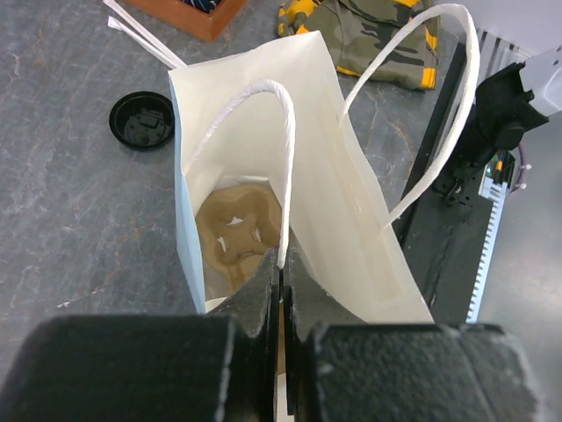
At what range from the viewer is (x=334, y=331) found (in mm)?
34

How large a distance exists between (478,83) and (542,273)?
0.356m

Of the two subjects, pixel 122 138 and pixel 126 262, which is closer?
pixel 126 262

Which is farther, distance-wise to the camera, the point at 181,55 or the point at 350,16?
the point at 350,16

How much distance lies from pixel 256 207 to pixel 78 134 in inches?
12.85

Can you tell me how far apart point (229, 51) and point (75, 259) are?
1.281 feet

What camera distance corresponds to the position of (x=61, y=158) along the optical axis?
45.1 cm

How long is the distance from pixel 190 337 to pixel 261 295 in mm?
61

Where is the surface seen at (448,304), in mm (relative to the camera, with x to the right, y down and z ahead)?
(220, 125, 463)

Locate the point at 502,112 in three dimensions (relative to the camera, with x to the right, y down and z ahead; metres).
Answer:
(0.278, -0.127, 0.438)

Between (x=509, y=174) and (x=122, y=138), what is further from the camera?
(x=509, y=174)

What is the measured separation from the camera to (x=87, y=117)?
478 millimetres

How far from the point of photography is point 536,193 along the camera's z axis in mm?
559

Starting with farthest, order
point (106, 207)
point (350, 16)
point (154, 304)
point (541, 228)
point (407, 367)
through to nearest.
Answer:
point (350, 16), point (541, 228), point (106, 207), point (154, 304), point (407, 367)

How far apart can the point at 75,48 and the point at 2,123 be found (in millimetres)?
155

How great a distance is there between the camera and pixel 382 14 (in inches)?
23.55

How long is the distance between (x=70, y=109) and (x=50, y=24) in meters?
0.164

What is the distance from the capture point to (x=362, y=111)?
56.3 cm

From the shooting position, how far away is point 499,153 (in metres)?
0.578

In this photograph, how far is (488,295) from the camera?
47.9cm

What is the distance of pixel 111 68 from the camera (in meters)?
0.514

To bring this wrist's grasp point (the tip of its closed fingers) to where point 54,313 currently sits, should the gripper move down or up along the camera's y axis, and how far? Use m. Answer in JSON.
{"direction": "down", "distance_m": 0.096}

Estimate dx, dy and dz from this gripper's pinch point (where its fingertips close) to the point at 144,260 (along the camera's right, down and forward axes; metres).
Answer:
(-0.172, 0.041, 0.272)

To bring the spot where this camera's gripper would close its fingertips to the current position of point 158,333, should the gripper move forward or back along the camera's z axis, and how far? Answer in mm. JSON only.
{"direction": "back", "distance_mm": 116}

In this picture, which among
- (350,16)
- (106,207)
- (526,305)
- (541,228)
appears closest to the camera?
(106,207)

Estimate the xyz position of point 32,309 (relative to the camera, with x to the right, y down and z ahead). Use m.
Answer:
(-0.285, 0.110, 0.382)

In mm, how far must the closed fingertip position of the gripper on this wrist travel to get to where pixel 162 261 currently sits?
318
